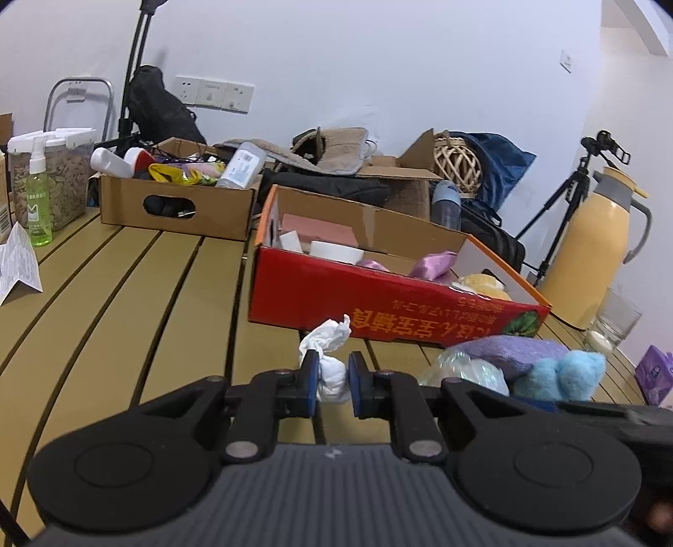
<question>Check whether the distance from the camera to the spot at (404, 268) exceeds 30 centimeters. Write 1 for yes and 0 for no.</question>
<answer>1</answer>
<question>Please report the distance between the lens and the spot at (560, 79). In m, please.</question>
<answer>0.877</answer>
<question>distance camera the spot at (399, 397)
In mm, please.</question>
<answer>87</answer>
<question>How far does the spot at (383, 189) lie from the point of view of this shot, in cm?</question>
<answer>49.8</answer>
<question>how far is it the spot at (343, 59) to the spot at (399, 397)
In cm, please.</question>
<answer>99.5</answer>
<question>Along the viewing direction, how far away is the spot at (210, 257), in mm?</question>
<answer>339</answer>
